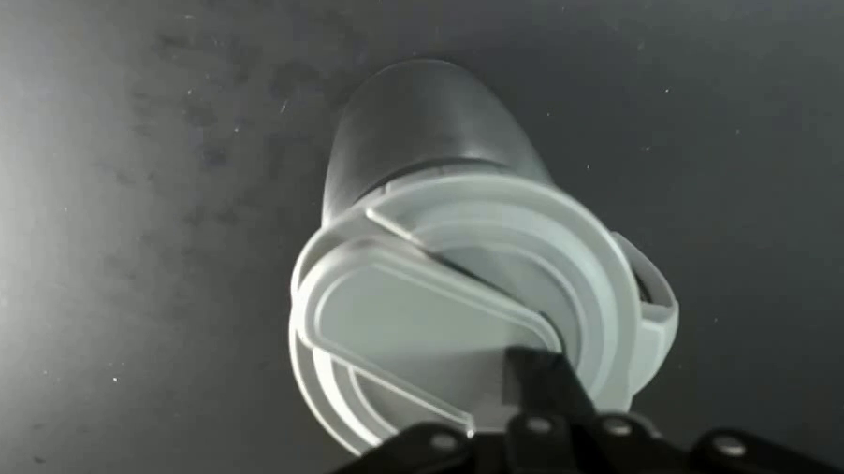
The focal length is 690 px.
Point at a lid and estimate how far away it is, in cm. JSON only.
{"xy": [469, 267], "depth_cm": 16.1}
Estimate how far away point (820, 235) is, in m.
0.42
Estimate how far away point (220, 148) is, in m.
0.38
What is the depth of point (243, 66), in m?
0.36
